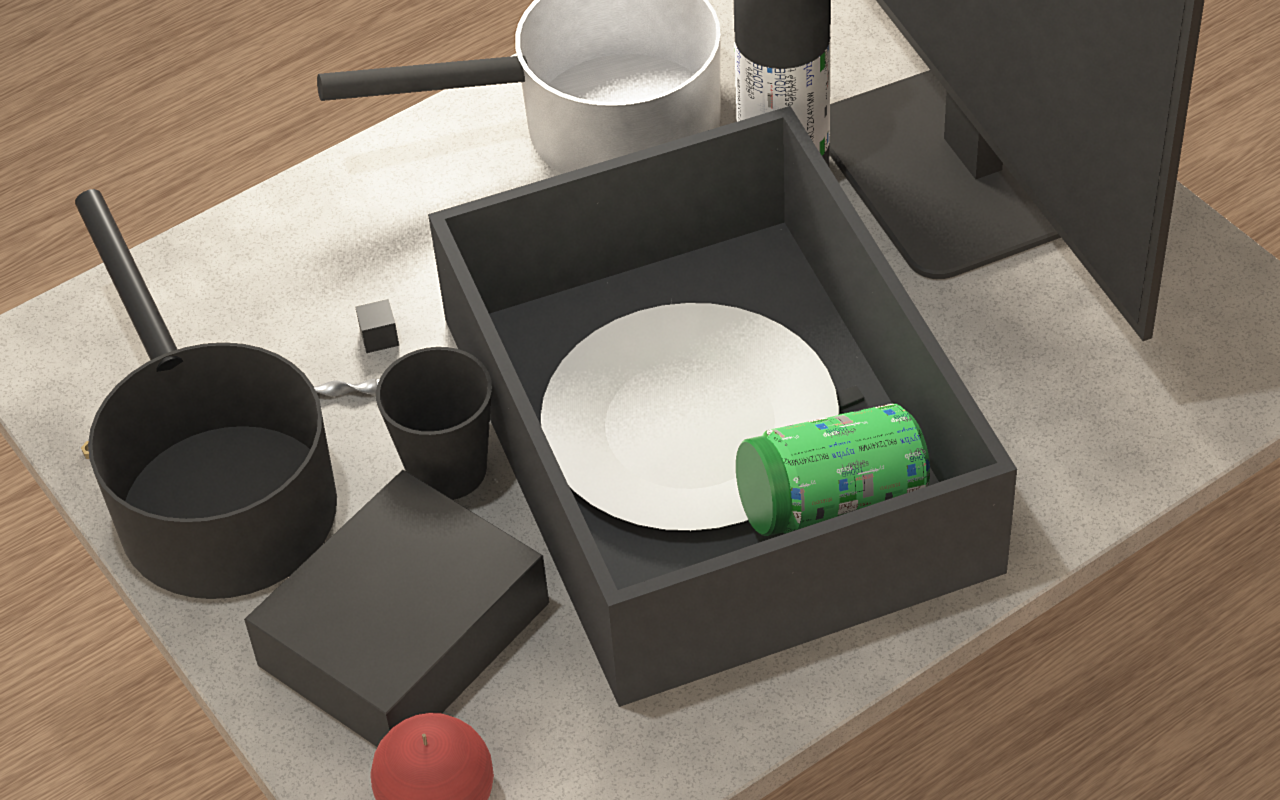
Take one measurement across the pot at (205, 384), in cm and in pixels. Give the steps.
Physical span ≈ 14.6 cm
Endpoints: (101, 404), (298, 368)
Span in the image = √((298 − 101)² + (404 − 368)²) = 200 px
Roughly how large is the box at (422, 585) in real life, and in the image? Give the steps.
Physical span ≈ 17.8 cm
Endpoints: (309, 700), (487, 521)
Span in the image = √((487 − 309)² + (700 − 521)²) = 252 px
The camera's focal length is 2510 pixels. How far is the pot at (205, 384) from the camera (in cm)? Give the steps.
Depth = focal length × physical span ÷ span in the image = 2510 × 14.6 ÷ 200 = 183.2 cm
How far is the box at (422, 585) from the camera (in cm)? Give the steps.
Depth = focal length × physical span ÷ span in the image = 2510 × 17.8 ÷ 252 = 177.3 cm
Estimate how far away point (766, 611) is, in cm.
173.7
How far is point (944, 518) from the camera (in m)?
1.734
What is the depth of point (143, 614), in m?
1.830
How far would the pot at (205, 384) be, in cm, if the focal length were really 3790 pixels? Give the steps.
Depth = focal length × physical span ÷ span in the image = 3790 × 14.6 ÷ 200 = 276.7 cm
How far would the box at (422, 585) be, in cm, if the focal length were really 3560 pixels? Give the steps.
Depth = focal length × physical span ÷ span in the image = 3560 × 17.8 ÷ 252 = 251.5 cm
